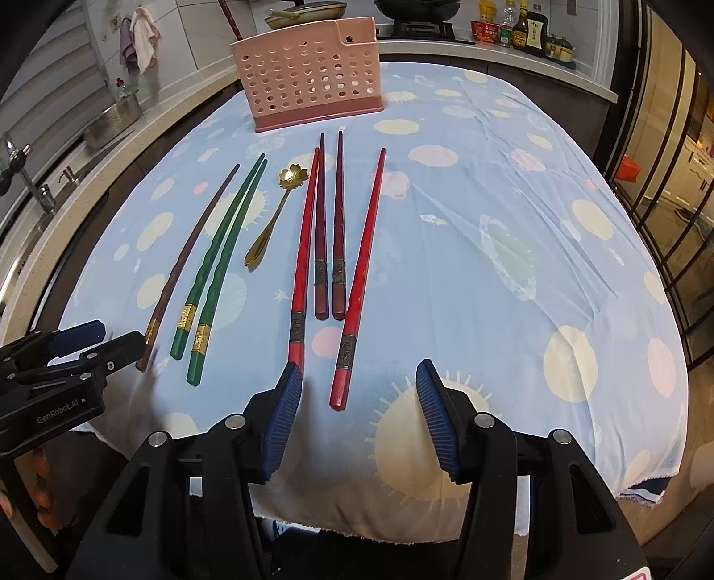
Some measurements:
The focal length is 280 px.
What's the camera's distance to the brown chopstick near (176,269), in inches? 8 in
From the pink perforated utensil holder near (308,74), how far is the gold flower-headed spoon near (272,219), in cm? 22 cm
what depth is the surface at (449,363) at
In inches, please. 5 in
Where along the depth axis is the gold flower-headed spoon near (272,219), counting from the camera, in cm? 21 cm
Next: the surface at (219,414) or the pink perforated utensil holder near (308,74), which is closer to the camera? the surface at (219,414)
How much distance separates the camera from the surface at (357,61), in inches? 10 in
